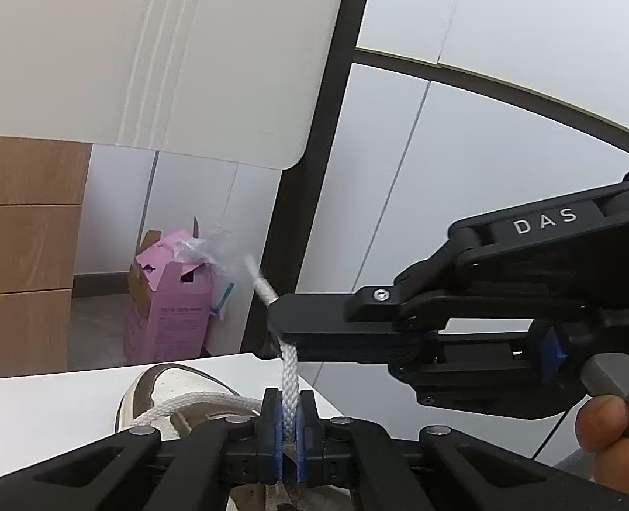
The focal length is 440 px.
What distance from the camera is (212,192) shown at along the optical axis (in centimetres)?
92.4

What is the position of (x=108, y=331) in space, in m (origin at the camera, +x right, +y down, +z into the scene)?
(-0.532, 0.189, 1.034)

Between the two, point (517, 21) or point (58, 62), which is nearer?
point (58, 62)

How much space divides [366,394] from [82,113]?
1.816 ft

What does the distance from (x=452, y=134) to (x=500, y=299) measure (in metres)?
0.47

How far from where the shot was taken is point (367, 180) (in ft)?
2.11

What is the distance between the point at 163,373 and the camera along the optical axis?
0.27m

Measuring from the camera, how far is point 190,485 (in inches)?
2.66

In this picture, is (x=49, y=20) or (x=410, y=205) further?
(x=410, y=205)

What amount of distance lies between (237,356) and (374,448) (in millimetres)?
343

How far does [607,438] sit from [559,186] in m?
0.41

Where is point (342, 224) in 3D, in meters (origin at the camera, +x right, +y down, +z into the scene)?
(0.044, -0.049, 0.677)

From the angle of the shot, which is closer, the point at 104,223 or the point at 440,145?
the point at 440,145

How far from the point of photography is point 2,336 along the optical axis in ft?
1.87

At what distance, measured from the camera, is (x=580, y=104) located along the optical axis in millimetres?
425

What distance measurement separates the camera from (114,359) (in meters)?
0.94

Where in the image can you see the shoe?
[178,393]

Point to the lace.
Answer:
(290,372)

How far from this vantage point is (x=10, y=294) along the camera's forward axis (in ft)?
1.84
